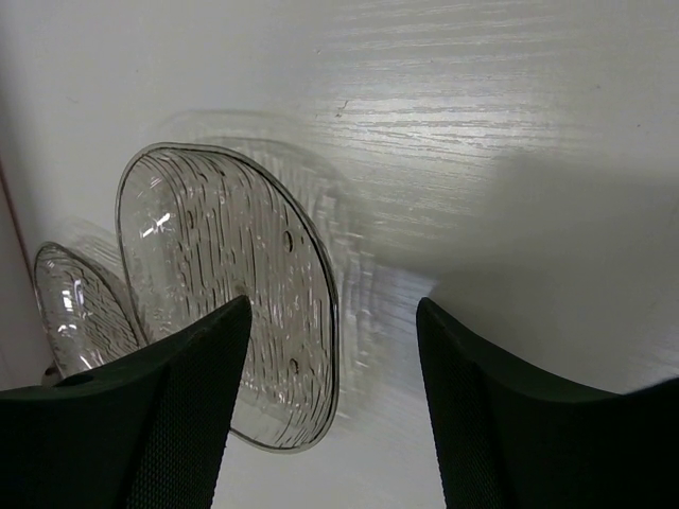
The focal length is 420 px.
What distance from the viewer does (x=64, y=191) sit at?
0.931ft

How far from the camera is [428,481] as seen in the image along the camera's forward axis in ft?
0.567

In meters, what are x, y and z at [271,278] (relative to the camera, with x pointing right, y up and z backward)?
(-0.035, -0.012, -0.190)

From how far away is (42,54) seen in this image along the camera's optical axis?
0.812 feet

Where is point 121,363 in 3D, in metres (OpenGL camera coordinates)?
(-0.048, -0.023, -0.087)

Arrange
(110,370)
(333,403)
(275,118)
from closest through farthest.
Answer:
(110,370)
(275,118)
(333,403)

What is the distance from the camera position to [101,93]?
0.225 m

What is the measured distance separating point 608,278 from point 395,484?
0.130 m

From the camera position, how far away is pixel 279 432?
222mm

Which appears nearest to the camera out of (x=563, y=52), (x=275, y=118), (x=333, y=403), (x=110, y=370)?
(x=110, y=370)

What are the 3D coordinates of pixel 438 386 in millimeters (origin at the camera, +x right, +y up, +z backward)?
(23, -35, -108)

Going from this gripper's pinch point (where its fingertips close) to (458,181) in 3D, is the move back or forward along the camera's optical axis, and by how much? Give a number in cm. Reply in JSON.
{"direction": "back", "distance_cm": 2.0}

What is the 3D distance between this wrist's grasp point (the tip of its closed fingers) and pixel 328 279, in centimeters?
2.3

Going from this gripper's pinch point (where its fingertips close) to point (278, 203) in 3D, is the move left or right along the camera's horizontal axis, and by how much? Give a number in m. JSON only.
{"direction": "left", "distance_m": 0.024}

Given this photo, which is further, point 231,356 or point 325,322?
point 325,322

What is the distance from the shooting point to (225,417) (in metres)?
0.117

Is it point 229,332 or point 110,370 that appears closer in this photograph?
point 110,370

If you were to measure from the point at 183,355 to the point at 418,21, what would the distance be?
0.112m

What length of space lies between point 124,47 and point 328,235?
0.474ft

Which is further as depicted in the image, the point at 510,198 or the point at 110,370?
the point at 510,198

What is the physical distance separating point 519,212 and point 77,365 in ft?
1.297

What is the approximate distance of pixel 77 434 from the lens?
0.055m

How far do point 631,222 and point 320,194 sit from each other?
0.101 meters

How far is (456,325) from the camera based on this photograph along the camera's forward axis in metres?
0.113

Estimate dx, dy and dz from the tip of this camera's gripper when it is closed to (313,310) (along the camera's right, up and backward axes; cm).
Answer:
(-0.9, -0.6, -3.2)

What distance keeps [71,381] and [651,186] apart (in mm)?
135

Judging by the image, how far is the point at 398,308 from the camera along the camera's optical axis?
0.511 feet
